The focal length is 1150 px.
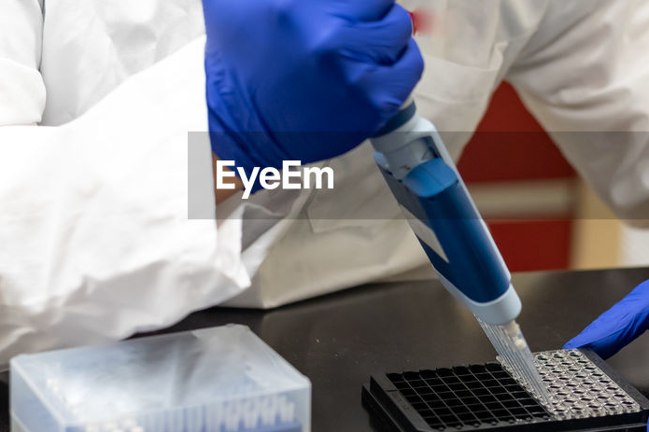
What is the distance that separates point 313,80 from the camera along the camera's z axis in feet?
2.77

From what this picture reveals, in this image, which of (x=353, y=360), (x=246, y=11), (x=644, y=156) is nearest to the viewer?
(x=246, y=11)

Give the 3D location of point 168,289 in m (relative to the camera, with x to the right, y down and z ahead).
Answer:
(-0.12, 0.06, 0.88)

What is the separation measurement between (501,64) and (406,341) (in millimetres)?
512

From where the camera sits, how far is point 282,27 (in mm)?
832

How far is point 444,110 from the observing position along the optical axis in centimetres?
144

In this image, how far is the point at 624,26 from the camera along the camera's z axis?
1523 mm

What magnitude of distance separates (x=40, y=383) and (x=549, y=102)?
1012 mm

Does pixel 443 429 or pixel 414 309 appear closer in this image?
pixel 443 429

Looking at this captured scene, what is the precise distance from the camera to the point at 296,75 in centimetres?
84

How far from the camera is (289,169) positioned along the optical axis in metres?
1.11

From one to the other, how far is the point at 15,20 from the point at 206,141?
35cm

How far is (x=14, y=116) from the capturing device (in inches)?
41.6

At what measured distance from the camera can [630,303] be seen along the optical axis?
1128 millimetres

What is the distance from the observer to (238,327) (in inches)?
34.9

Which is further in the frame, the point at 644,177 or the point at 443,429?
the point at 644,177

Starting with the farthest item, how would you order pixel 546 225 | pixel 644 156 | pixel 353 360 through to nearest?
pixel 546 225
pixel 644 156
pixel 353 360

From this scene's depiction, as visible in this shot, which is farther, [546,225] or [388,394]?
[546,225]

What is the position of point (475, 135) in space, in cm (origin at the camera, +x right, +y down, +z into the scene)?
(36, -19, 271)

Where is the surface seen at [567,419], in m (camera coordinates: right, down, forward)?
(0.19, 0.16, 0.90)

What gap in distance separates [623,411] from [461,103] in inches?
23.8

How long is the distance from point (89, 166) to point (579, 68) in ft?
2.81

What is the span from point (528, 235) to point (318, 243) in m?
1.52
